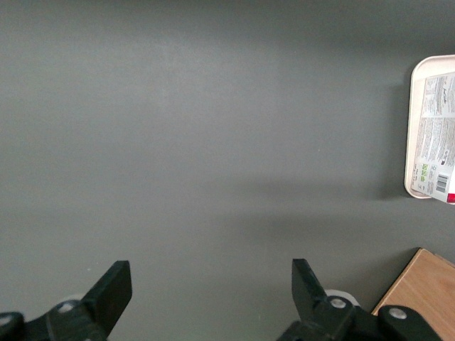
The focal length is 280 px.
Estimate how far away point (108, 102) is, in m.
0.526
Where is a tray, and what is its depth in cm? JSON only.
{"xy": [411, 128], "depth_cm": 52.4}
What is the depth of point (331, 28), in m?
0.491
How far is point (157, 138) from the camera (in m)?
0.539
